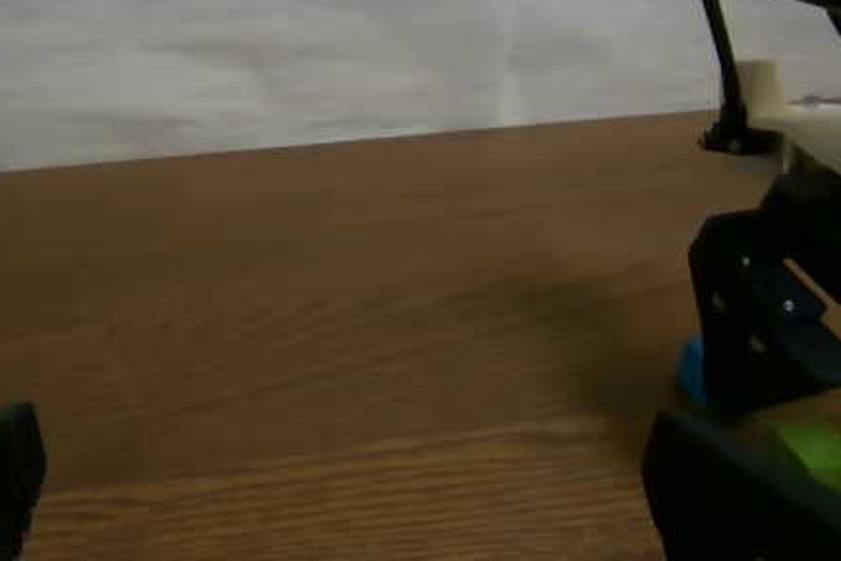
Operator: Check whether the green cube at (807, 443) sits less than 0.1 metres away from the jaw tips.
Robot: No.
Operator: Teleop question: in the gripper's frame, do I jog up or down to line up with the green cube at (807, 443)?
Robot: Down.
